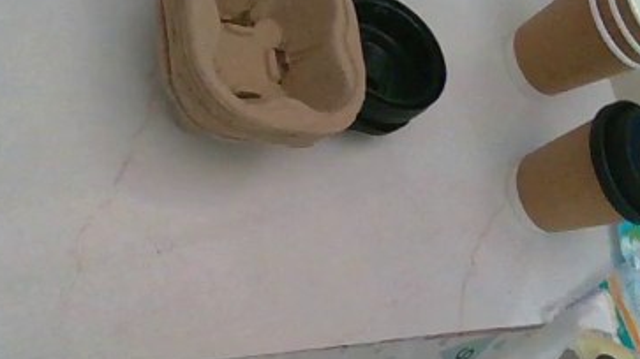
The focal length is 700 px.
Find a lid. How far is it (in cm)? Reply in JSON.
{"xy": [635, 139], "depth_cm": 46.4}
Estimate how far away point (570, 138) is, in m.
0.501
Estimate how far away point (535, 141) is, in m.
0.577
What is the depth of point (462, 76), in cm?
54.3
